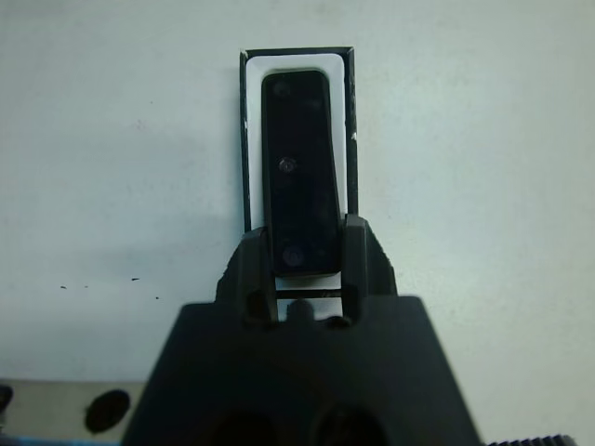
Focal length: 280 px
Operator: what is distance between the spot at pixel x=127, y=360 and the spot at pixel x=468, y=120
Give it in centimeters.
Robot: approximately 21.2 centimeters
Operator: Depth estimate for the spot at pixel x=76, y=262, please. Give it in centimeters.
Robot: approximately 13.7 centimeters
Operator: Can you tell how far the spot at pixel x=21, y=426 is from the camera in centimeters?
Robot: approximately 13.5 centimeters
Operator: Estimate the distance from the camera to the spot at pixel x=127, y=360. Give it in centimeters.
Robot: approximately 13.8 centimeters
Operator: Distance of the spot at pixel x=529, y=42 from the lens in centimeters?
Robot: approximately 14.1 centimeters
